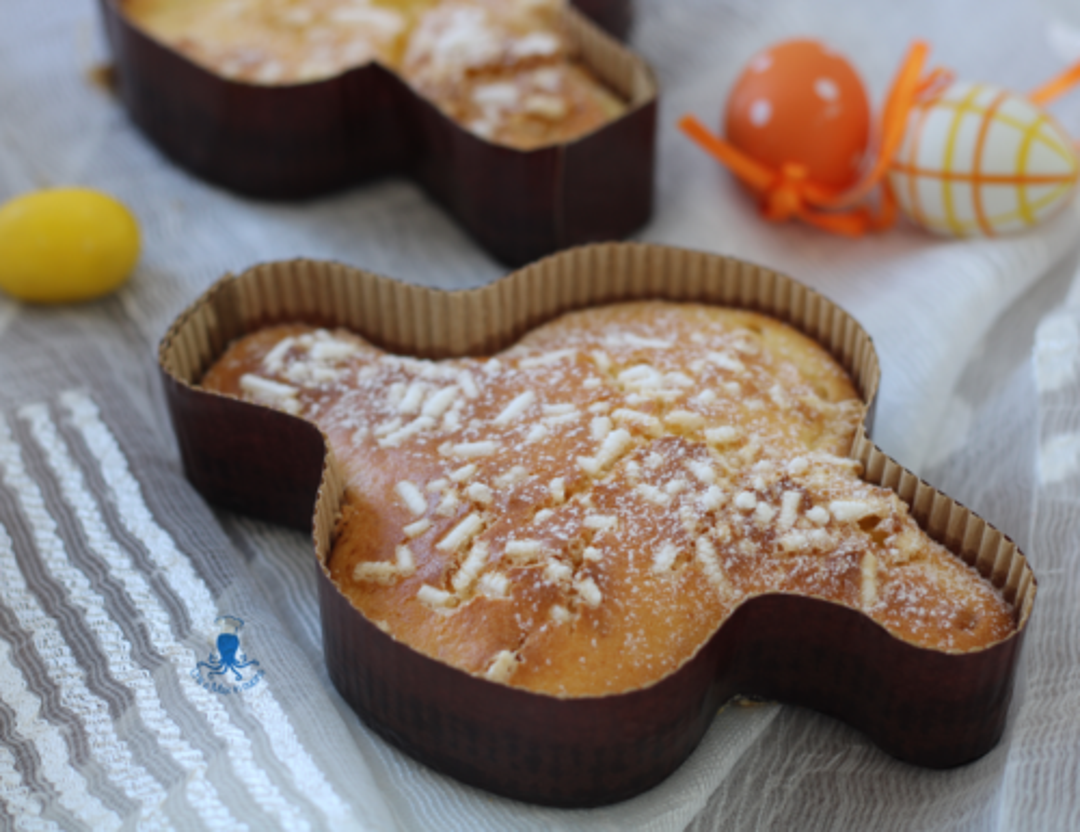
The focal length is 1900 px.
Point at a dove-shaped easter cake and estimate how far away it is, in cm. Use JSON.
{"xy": [595, 511], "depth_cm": 38.8}
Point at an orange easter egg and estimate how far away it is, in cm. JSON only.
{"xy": [802, 113], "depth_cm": 50.0}
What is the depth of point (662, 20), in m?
0.59
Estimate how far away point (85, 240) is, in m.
0.48
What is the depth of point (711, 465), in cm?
39.5
